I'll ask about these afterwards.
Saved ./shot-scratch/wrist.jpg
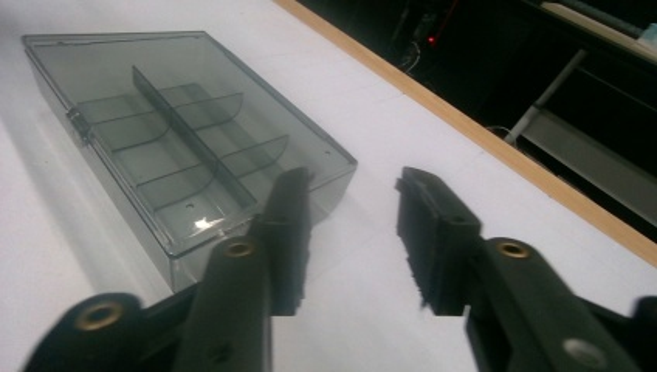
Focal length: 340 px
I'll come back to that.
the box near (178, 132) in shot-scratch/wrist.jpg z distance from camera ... 9.4 inches
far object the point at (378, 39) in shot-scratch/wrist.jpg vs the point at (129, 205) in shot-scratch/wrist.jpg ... the point at (378, 39) in shot-scratch/wrist.jpg
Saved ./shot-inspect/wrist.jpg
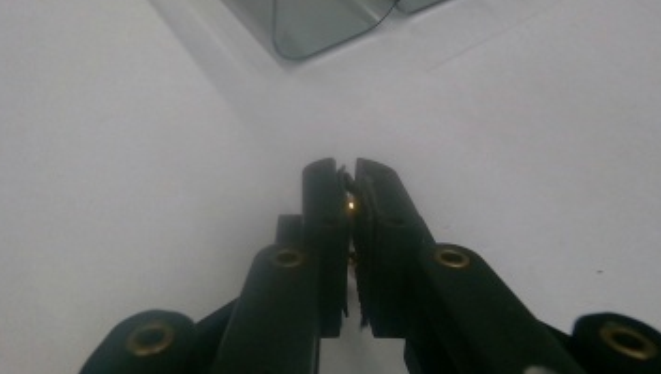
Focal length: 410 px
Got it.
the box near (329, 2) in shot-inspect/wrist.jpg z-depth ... 7.0 inches
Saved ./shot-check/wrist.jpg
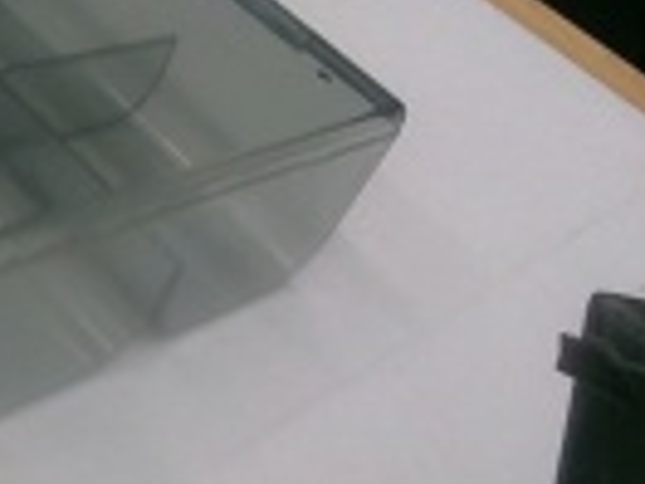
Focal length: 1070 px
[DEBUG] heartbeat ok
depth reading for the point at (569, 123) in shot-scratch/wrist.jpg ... 54.7 inches
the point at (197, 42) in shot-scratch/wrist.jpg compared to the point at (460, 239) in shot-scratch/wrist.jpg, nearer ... the point at (460, 239) in shot-scratch/wrist.jpg
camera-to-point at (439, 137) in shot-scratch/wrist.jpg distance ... 14.5 inches
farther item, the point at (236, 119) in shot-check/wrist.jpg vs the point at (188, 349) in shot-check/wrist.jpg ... the point at (236, 119) in shot-check/wrist.jpg
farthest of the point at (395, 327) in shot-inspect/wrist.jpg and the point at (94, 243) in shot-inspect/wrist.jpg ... the point at (94, 243) in shot-inspect/wrist.jpg
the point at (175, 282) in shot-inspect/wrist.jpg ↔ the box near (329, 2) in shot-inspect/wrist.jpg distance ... 5.2 inches
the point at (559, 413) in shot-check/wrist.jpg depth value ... 10.5 inches
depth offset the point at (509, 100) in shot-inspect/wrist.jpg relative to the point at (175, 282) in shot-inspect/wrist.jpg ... 2.1 inches
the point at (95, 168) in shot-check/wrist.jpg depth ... 10.0 inches
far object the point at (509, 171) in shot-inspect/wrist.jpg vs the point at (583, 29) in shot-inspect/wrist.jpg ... the point at (583, 29) in shot-inspect/wrist.jpg
